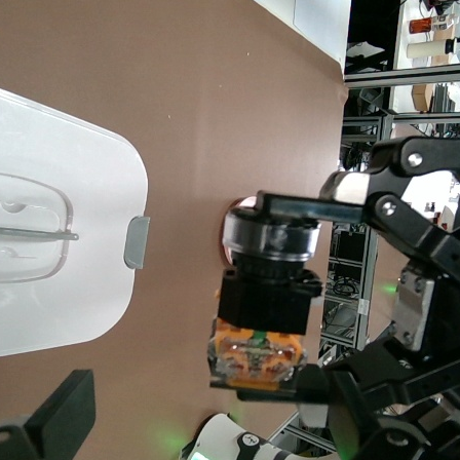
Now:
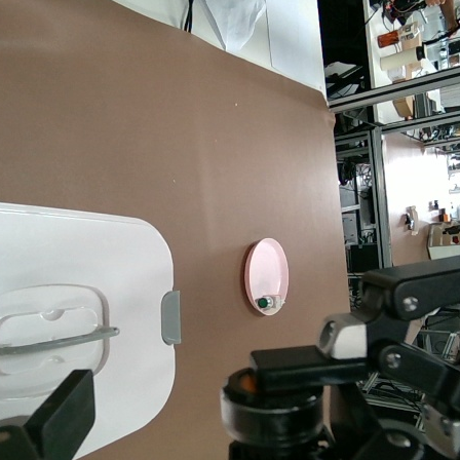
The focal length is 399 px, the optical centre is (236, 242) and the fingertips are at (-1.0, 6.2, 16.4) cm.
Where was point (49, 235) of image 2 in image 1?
[21, 126]
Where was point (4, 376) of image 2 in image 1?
out of view
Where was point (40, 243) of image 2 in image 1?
[10, 132]
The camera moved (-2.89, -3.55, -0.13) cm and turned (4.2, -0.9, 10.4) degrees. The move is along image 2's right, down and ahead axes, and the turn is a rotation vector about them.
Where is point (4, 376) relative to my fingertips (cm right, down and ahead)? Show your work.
Same point in image 1: out of view, so can't triangulate
Depth by eye ~ 32.6 cm
Right of the camera ~ -19.1 cm
Down from the camera ~ 11.0 cm
Offset = (right, down, depth) - fingertips = (-19.1, 11.0, 32.6) - (-1.0, 6.2, 16.4) = (-18.1, 4.8, 16.2) cm
If I closed now, would that point be between the fingertips? no
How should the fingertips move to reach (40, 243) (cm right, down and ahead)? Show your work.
Same point in image 1: (10, 132)
Lens distortion: small
Without the rotation = (10, 132) rotated by (-4.2, 0.9, -10.4) degrees = (8, 204)
Parallax in y = 204 - 243 = -39 px
Pixels from centre = 204 - 242 = -38 px
Depth = (focal length * move down - pixels from centre * move ahead) / parallax = (399 * (-3.55) - (-38) * (-0.13)) / (-39) = (-1416.45 - 4.94) / (-39) = -1421.39 / (-39) = 36.4 cm
Right of the camera = (x - centre x) * depth / focal length = (40 - 236) * 36.4 / 399 = -17.9 cm
Down from the camera = (y - centre y) * depth / focal length = (243 - 242) * 36.4 / 399 = 0.1 cm
Offset = (right, down, depth) - fingertips = (-17.9, 0.1, 36.4) - (-1.0, 6.2, 16.4) = (-16.9, -6.1, 20.0) cm
If I closed now, would that point be between the fingertips? no
